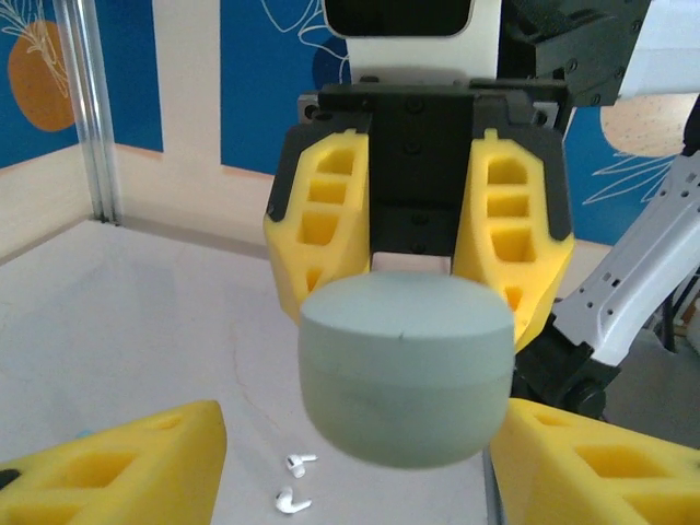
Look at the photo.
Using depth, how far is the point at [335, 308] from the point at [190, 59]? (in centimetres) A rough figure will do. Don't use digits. seventy-four centimetres
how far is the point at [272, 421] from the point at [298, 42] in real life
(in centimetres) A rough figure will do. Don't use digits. fifty-four centimetres
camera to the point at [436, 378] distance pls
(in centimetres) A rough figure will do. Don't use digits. six centimetres
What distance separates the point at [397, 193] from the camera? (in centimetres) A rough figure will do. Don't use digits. sixteen centimetres
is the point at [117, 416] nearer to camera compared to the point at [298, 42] yes
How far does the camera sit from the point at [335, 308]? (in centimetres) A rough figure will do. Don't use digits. seven centimetres
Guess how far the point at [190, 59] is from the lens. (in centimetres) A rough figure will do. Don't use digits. sixty-nine centimetres
